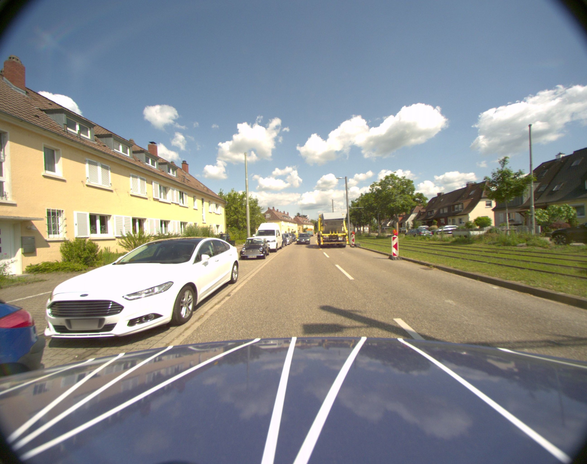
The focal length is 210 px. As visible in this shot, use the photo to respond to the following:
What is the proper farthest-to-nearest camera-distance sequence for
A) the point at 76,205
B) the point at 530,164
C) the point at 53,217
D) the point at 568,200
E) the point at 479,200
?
the point at 479,200 > the point at 568,200 > the point at 530,164 > the point at 76,205 > the point at 53,217

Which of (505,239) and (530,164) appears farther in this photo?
(530,164)

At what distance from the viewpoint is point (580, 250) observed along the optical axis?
10.1 m

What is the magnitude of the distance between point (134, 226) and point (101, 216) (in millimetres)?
2660

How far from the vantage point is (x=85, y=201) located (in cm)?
1087

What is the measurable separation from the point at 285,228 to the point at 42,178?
66.9m

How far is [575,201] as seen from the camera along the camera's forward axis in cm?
2168

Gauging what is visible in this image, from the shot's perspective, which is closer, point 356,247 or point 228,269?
point 228,269

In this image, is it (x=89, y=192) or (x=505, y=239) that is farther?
(x=505, y=239)

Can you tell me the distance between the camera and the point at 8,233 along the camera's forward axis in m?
8.19

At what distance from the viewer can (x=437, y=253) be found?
43.7 ft

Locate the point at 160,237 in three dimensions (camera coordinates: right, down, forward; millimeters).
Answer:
(-10077, 266, 15482)

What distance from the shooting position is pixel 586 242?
35.6 feet

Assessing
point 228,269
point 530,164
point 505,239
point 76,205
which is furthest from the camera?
point 530,164

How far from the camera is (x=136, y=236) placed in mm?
12150

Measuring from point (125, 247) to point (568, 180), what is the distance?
43046 mm

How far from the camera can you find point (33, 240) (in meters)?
8.66

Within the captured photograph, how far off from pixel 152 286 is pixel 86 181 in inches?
485

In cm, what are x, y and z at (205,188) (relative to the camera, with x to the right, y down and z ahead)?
(-1207, -622, 2795)

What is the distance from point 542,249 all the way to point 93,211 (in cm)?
2530

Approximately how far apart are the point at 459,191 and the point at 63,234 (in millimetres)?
59814

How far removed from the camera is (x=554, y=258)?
9.46 metres

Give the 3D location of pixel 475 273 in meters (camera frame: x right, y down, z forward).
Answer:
(5.94, 1.29, 6.78)
